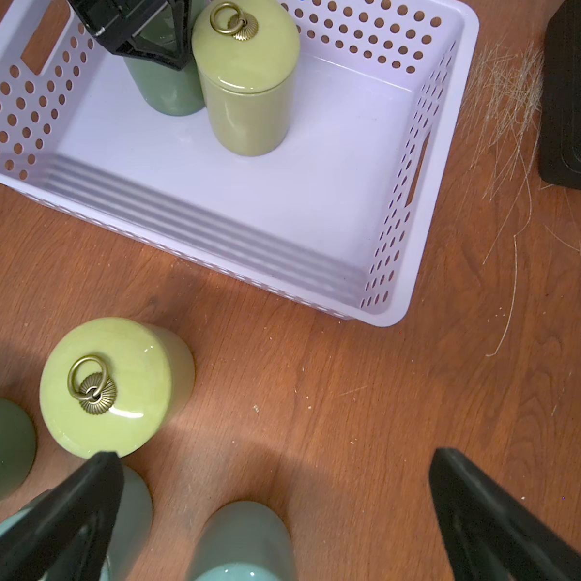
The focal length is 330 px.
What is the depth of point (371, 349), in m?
0.290
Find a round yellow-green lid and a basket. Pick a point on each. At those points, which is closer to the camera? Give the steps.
Round yellow-green lid: pixel (250, 65), depth ≈ 23.3 cm
Basket: pixel (311, 219), depth ≈ 30.7 cm
Compare the depths: 23.3 < 30.7
Answer: round yellow-green lid
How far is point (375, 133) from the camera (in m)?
0.325
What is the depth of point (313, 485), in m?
0.268
